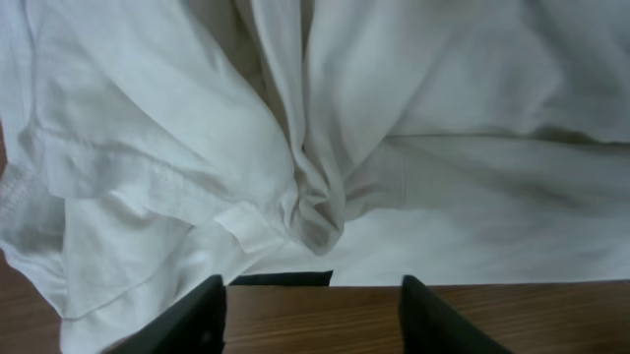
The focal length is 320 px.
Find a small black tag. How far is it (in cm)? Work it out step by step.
Location: (281, 280)
Opposite edges: (237, 278), (330, 278)
Size in pixels = 330 − 237 = 93 px
Real size ≈ 6.2 cm
Depth = focal length × real size / size in pixels = 320 × 6.2 / 93 = 21.3 cm
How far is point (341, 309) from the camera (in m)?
0.236
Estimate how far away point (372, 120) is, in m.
0.167
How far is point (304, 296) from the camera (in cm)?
22.6
